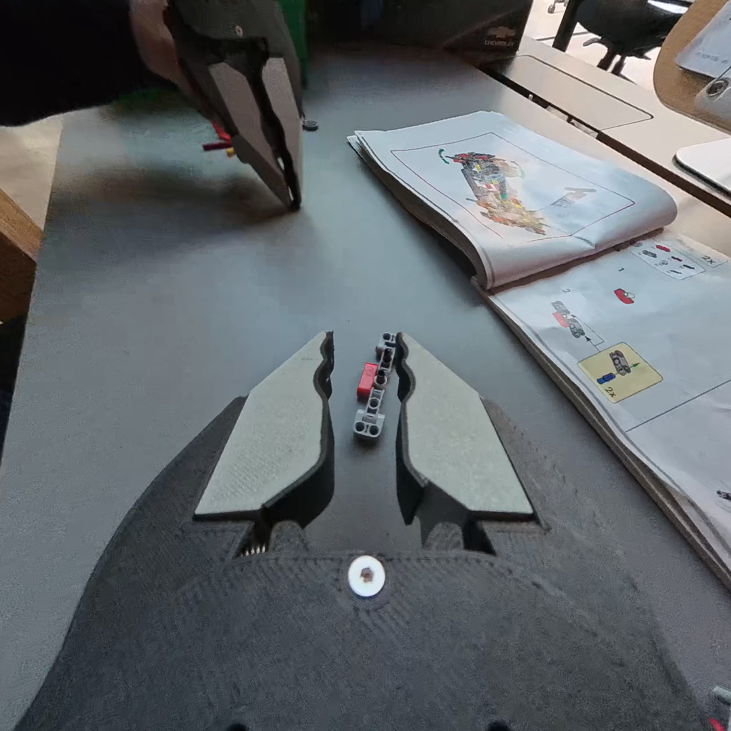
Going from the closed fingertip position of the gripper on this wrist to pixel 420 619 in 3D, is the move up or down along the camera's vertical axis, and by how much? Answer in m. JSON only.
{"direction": "down", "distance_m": 0.051}

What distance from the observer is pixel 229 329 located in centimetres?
21.6

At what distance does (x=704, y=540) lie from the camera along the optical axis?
0.14m

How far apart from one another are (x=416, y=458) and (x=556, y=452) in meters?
0.14

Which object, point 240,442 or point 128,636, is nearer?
point 128,636

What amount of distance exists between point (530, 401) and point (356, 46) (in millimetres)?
686

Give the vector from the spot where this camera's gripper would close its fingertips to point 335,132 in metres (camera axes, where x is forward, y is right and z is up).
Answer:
(0.218, -0.036, 0.267)

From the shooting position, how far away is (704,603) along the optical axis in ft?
0.45

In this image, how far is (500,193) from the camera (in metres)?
0.28

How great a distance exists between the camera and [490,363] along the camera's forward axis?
0.661 ft

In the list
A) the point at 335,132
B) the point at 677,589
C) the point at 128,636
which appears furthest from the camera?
the point at 335,132

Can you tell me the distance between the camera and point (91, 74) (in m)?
0.26

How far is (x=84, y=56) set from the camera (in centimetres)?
25.1

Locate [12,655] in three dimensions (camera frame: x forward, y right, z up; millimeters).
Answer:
(127, -147, -120)

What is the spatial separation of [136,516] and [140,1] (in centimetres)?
36.4

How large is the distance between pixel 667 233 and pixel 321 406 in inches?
13.58

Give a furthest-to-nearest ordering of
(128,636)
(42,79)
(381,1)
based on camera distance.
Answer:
1. (381,1)
2. (42,79)
3. (128,636)

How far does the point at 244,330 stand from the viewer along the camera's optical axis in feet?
0.71

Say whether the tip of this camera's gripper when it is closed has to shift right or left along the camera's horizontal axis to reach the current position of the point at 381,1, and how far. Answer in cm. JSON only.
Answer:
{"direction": "right", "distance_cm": 2.7}

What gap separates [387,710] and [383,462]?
0.431 ft

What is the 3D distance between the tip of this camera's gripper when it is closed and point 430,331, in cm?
7.8

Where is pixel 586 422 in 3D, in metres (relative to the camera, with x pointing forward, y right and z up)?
(0.180, 0.130, -0.033)

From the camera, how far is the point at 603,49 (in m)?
2.06

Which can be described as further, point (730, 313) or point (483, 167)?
point (483, 167)

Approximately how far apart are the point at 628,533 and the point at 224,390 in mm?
230

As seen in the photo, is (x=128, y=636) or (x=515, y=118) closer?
(x=128, y=636)

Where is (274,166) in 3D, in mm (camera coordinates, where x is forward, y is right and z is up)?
(260, -77, 169)
